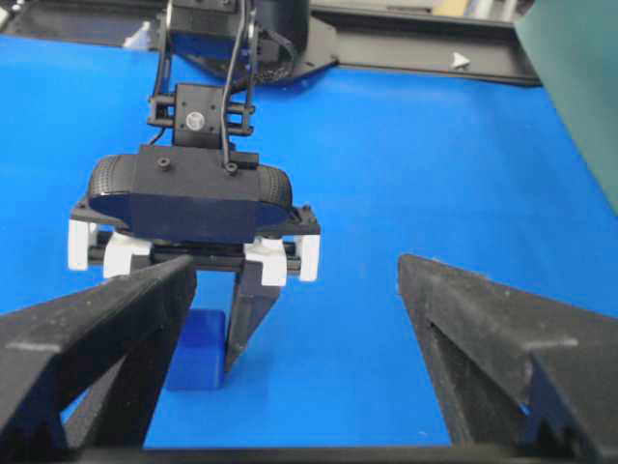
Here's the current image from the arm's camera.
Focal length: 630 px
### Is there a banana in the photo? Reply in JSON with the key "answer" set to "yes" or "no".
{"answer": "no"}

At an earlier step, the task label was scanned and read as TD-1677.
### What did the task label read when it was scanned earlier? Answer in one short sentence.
The task label read TD-1677.

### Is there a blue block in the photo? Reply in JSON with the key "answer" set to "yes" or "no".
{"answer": "yes"}

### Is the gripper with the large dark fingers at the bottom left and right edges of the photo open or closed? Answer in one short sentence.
The gripper is open.

### I need the actual distance from the cube located at (198, 348) to point (178, 71), not the on-screen one. (in centimetres) Leave out the unit.
42

